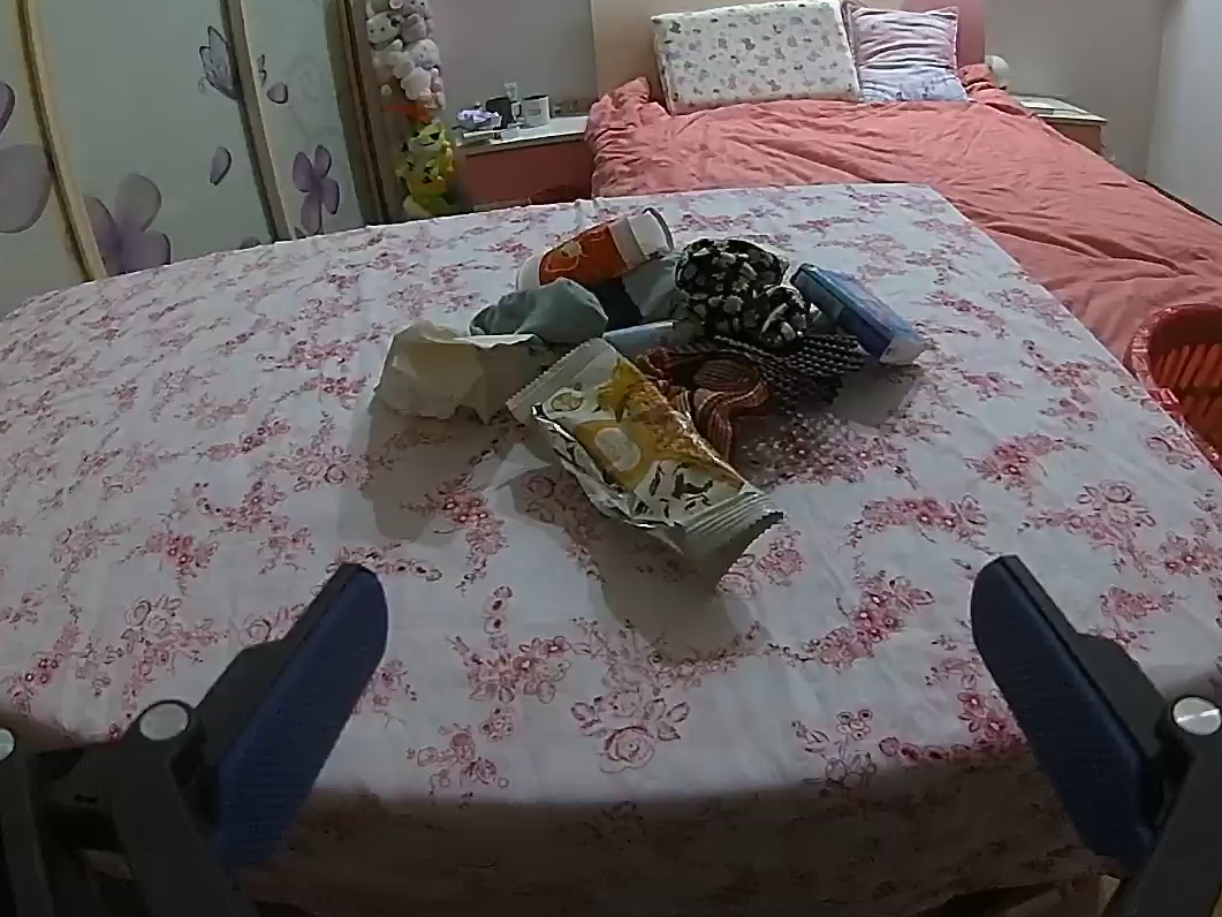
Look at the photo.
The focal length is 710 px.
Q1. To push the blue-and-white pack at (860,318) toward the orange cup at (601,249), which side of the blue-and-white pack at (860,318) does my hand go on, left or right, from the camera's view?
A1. right

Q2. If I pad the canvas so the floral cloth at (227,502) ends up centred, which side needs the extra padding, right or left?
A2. left

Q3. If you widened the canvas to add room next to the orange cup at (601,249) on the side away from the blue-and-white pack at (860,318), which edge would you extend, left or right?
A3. left

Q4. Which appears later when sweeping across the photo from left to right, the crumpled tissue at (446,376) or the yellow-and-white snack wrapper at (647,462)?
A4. the yellow-and-white snack wrapper

